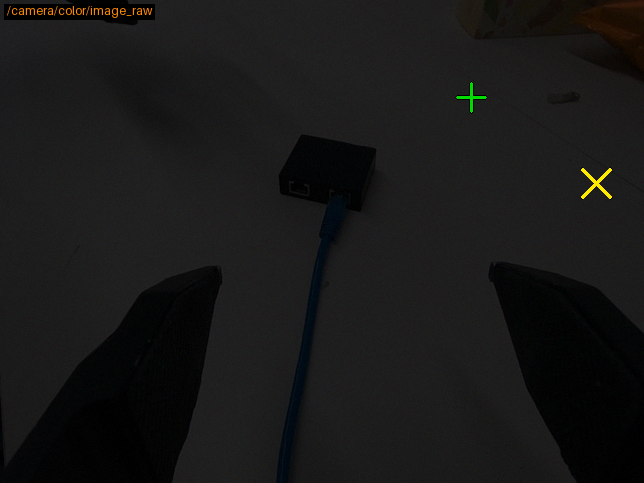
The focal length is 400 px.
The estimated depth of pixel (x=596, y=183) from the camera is 280 millimeters.
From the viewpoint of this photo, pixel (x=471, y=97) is 346 millimeters away.
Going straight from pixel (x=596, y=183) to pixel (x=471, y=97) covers 126 millimeters.
